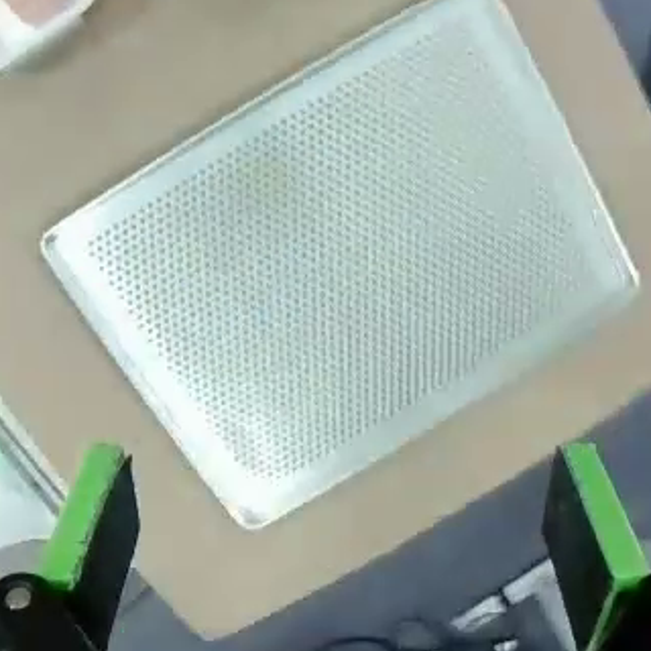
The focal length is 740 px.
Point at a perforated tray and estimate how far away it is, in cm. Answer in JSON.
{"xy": [387, 237], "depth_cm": 58.4}
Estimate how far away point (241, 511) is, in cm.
61.1
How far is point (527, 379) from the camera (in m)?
0.62
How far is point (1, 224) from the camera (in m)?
0.55
